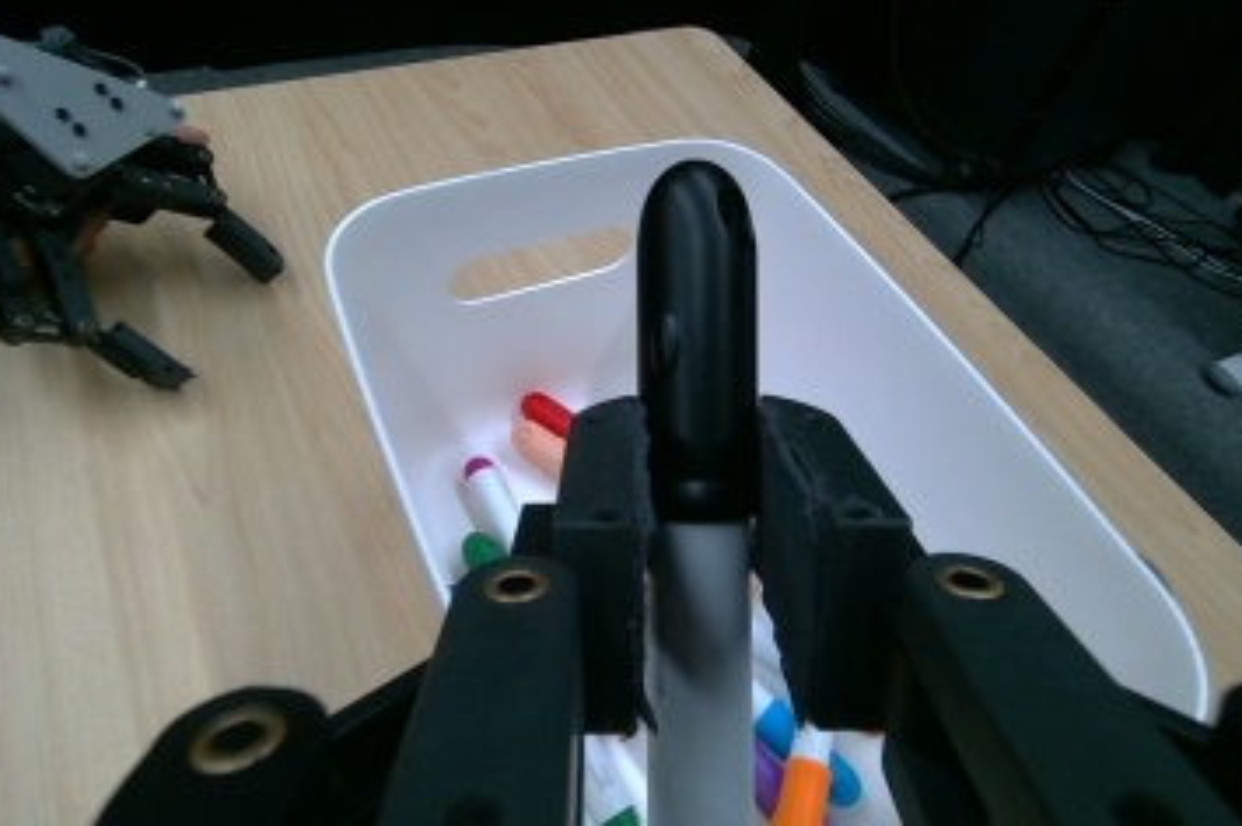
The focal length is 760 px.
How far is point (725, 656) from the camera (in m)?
0.10
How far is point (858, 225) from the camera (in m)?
0.53
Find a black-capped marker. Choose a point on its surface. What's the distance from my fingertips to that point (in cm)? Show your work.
Where the fingertips would meet: at (695, 451), depth ≈ 11.2 cm
Black-capped marker: at (694, 358), depth ≈ 9.7 cm
Ahead = object depth - fingertip depth = 9.7 - 11.2 = -1.5 cm
Right of the fingertips ≈ -0.1 cm
Down from the fingertips ≈ -1.3 cm
Distance = sqrt(ahead^2 + right^2 + down^2) = sqrt((-1.5)^2 + (-0.1)^2 + (-1.3)^2) = 2.0 cm
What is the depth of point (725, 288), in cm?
9.7
